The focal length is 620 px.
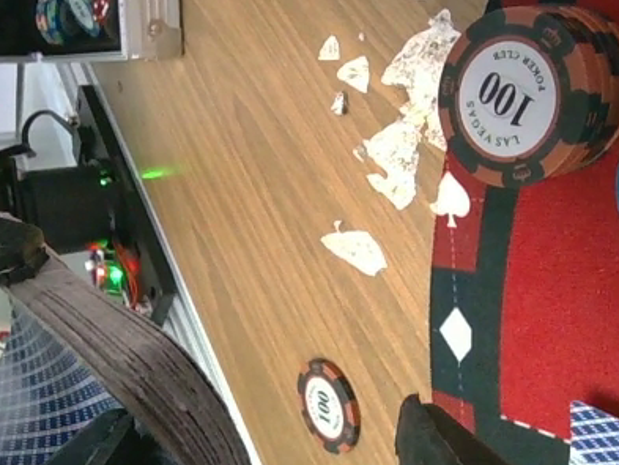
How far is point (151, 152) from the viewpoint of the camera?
390mm

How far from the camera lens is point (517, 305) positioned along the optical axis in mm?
172

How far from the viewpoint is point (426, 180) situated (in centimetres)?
19.6

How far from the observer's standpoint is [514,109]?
0.139 metres

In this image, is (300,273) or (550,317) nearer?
(550,317)

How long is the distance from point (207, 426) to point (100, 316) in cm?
2.2

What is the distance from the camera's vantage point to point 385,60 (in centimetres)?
20.3

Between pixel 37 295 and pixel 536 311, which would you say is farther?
pixel 536 311

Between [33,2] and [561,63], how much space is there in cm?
42.4

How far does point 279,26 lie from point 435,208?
10.7 cm

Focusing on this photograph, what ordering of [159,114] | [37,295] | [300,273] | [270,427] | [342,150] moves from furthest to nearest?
[159,114] → [270,427] → [300,273] → [342,150] → [37,295]

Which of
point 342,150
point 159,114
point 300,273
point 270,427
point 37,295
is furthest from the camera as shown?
point 159,114

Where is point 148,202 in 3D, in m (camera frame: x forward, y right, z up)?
(0.410, -0.109, 0.020)

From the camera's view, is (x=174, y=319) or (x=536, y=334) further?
(x=174, y=319)

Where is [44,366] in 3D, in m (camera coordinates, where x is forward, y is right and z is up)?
(0.110, -0.049, -0.025)

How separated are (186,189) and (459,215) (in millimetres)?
205

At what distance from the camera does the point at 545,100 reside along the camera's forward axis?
13.3 cm

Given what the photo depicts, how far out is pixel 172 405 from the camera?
0.252 feet

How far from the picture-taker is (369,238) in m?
0.223

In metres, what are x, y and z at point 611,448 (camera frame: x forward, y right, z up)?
(0.152, 0.072, -0.052)

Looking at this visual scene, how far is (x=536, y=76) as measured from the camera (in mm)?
133

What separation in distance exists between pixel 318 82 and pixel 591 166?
114 mm
